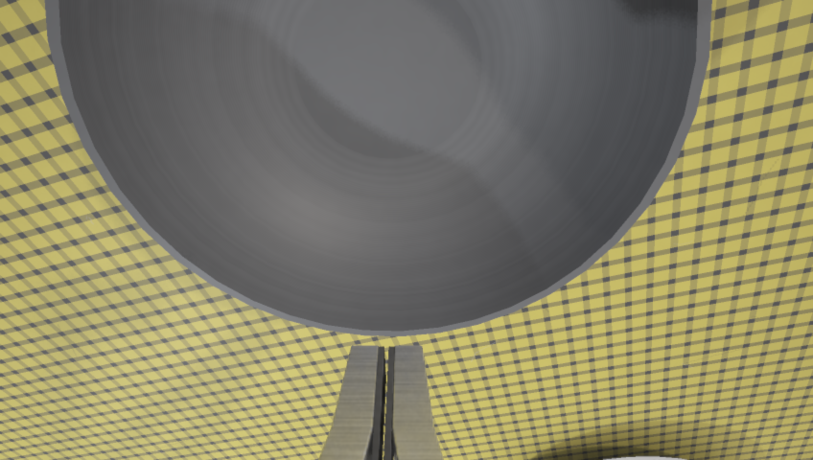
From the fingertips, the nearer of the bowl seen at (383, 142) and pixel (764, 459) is the bowl seen at (383, 142).
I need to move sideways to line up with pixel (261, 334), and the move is 7.5 cm left.
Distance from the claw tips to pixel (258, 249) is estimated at 8.0 cm.
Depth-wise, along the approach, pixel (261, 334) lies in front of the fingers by 9.2 cm.
